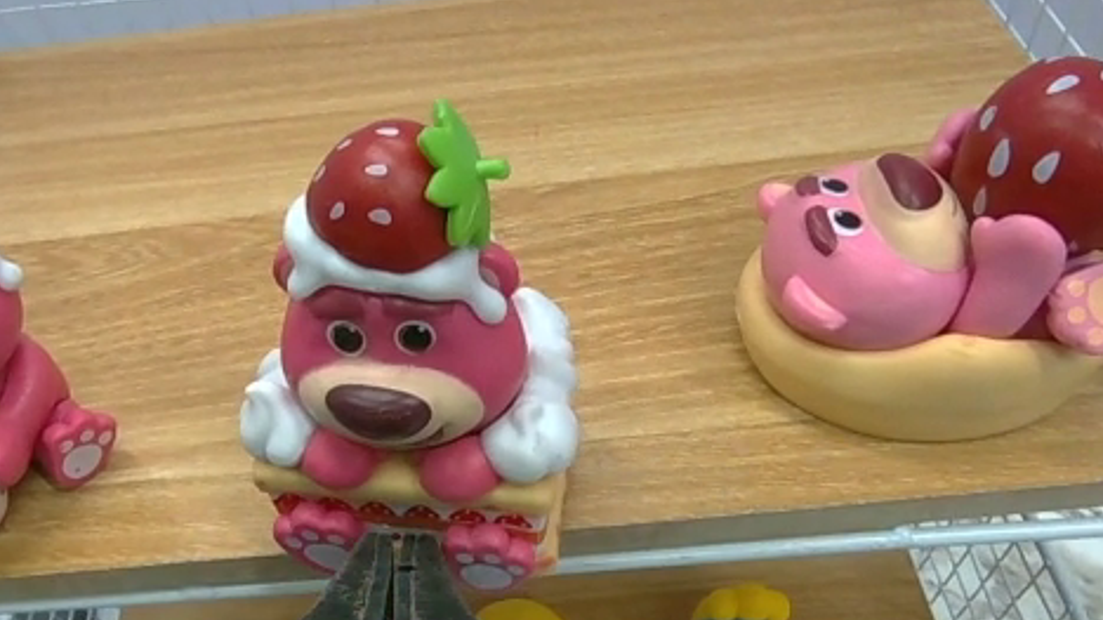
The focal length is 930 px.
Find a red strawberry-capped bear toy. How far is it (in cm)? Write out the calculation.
Position in the image: (1071, 147)
Opposite edges: (1045, 335), (1058, 59)
Size in the image = sqrt((1058 - 1045)^2 + (335 - 59)^2) = 276 px
Physical size ≈ 4.1 cm
Distance = focal length * physical size / size in the image = 930 * 4.1 / 276 = 13.8 cm
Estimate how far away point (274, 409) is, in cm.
14.0
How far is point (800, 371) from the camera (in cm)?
16.1
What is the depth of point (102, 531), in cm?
17.0
